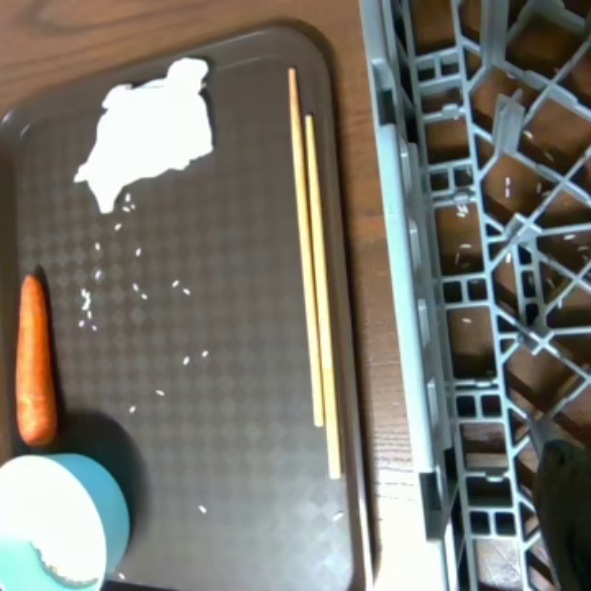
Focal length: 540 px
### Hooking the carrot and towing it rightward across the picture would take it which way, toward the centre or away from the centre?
toward the centre

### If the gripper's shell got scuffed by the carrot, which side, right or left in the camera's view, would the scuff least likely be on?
right

